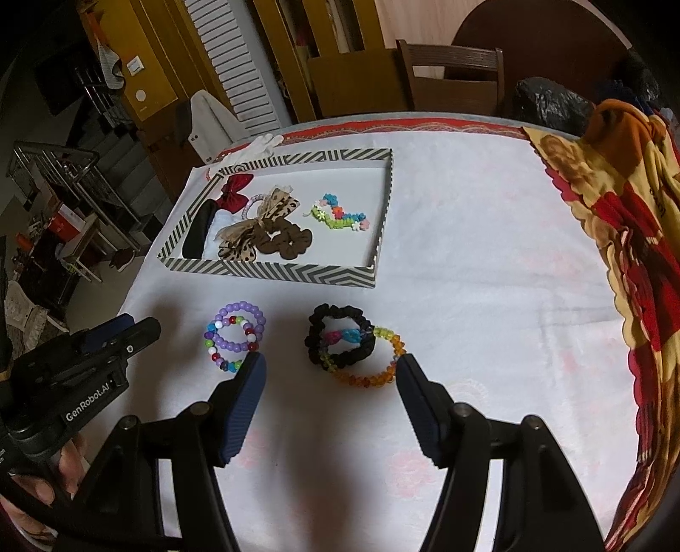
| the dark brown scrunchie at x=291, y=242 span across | 4.3 cm |
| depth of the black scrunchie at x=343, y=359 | 22.5 cm |
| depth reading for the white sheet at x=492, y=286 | 23.3 cm |
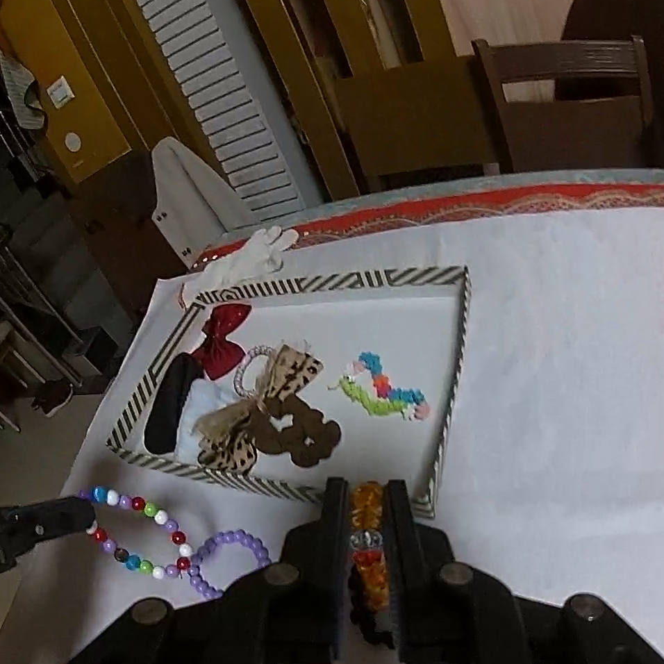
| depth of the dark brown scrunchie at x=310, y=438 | 32.7 cm |
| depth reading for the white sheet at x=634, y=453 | 24.8 cm |
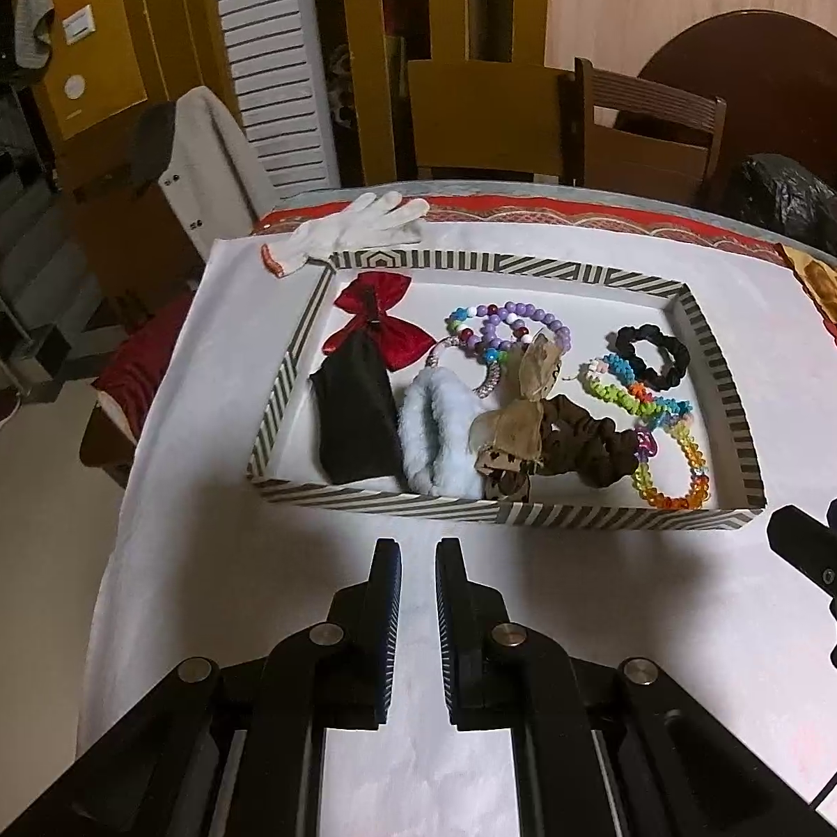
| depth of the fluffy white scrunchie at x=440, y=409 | 23.7 cm |
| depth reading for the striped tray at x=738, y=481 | 23.6 cm |
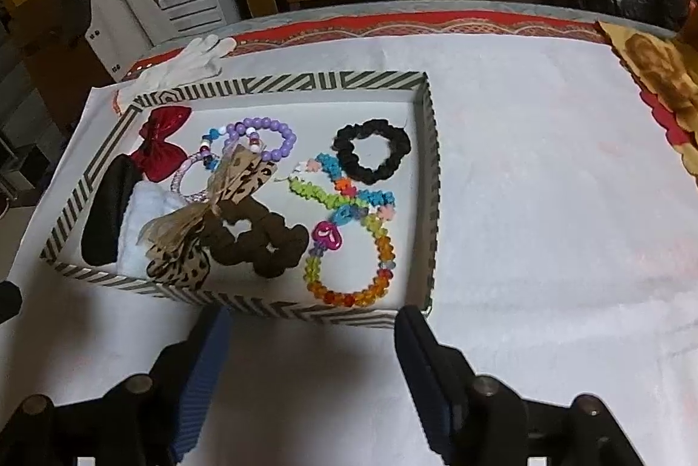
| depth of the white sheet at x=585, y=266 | 21.2 cm |
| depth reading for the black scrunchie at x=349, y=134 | 32.3 cm |
